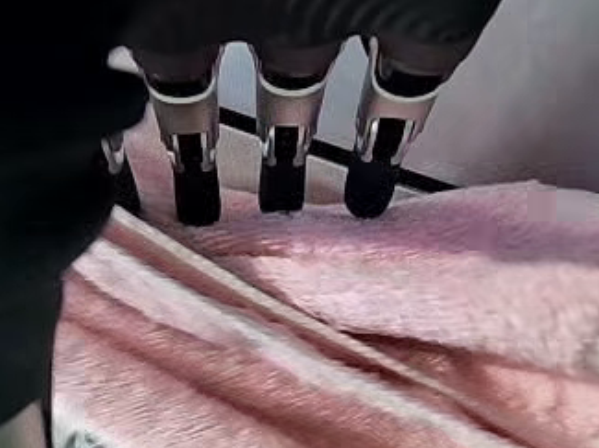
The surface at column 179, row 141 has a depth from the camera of 13 centimeters.
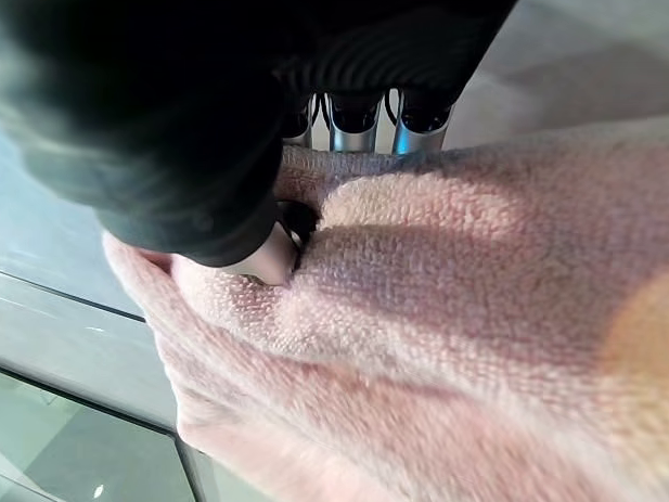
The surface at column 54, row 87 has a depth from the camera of 4 centimeters.
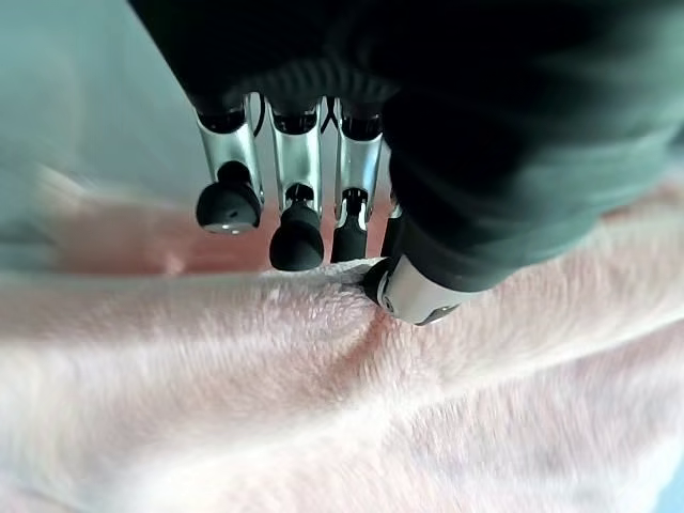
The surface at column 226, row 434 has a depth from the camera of 14 centimeters.
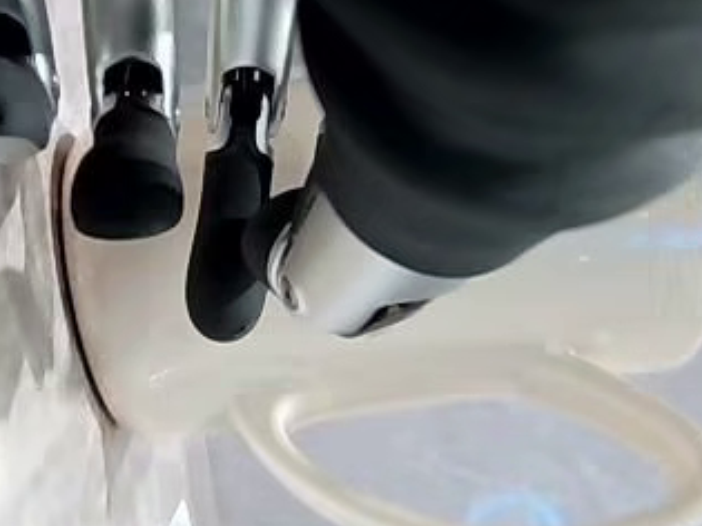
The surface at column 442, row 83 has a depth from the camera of 6 centimeters.
